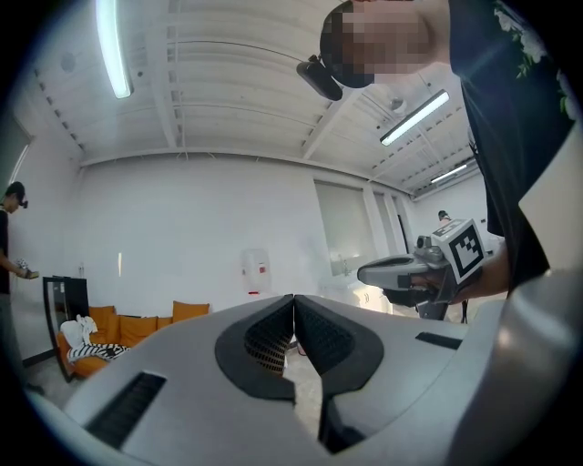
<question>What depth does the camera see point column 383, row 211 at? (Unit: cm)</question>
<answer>Close to 361.9 centimeters.</answer>
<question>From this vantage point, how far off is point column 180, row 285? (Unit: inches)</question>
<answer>51.2 inches, roughly.</answer>
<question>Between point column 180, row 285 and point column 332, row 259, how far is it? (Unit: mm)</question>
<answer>That's roughly 2312 millimeters.</answer>
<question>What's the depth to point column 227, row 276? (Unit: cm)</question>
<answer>Its depth is about 154.3 centimeters.</answer>
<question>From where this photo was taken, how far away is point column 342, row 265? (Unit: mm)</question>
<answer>It's about 2462 millimeters away.</answer>
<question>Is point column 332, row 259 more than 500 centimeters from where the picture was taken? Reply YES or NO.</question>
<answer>NO</answer>
